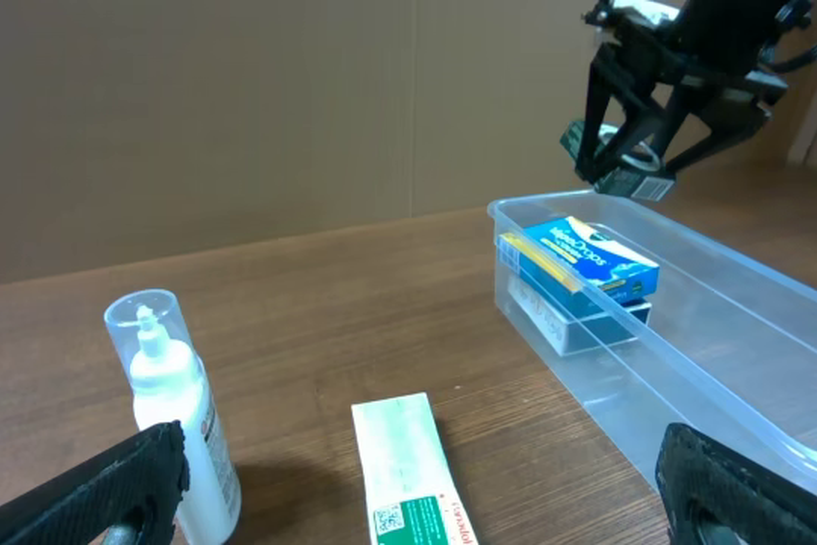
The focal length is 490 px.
How big is the gap between the gripper tips and the bottle, in centimeters? Answer in JSON.
Answer: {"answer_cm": 16.4}
